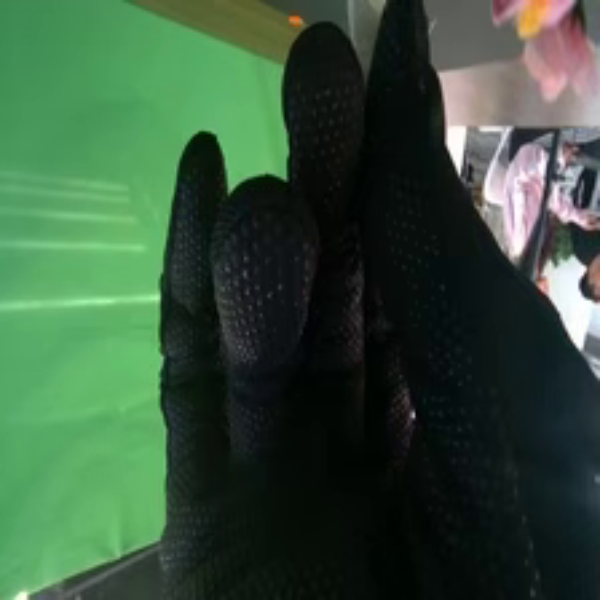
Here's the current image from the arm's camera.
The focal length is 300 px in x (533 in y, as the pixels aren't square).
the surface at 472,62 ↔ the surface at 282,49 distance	8 inches.
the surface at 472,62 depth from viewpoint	12 inches.
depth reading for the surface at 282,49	14 inches.
